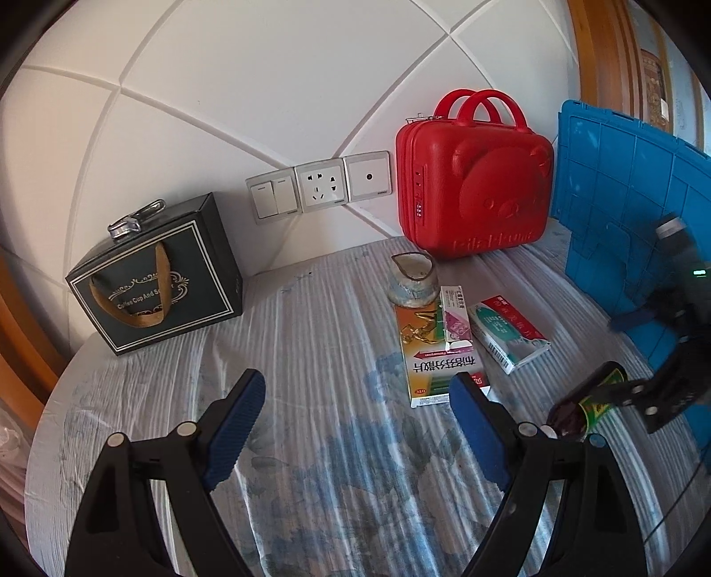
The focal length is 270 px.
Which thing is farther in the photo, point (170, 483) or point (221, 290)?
point (221, 290)

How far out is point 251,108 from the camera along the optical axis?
1.060ft

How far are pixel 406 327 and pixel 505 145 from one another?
31.3cm

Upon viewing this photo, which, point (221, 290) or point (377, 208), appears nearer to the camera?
point (221, 290)

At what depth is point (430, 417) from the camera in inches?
9.66

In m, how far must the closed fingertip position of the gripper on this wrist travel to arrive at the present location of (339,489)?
0.150

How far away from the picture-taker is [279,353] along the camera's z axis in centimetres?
33.5

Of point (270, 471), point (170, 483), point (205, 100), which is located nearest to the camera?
point (170, 483)

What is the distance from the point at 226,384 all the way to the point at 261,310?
13.7 centimetres

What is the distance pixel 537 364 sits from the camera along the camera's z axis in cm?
26.7

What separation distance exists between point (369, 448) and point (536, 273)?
1.295 ft

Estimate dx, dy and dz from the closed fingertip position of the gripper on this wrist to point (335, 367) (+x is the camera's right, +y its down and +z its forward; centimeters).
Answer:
(-2.0, 4.3, 17.8)

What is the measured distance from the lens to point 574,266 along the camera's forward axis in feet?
1.148

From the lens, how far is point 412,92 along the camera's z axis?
14.70 inches

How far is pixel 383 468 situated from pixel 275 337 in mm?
222

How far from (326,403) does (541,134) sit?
0.772m

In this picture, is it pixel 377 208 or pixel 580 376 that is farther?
pixel 377 208

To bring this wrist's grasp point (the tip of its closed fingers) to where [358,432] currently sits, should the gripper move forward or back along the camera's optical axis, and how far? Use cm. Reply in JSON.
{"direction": "forward", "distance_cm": 11.2}

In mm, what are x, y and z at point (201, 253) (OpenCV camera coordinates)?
(-204, -63, 324)

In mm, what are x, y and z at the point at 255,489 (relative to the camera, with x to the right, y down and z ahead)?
(-92, 178, 200)

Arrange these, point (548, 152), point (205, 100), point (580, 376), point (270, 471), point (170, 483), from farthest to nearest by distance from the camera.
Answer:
point (548, 152) > point (205, 100) > point (580, 376) > point (270, 471) > point (170, 483)

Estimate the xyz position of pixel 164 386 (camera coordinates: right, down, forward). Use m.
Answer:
(-0.263, 0.121, 0.299)

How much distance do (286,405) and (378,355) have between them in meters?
0.120

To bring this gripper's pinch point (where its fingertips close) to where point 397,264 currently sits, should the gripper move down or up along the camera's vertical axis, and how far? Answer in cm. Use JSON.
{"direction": "up", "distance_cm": 8.3}

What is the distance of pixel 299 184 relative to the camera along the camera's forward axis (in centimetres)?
42.0

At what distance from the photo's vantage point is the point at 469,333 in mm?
276

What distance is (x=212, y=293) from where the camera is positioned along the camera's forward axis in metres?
0.362
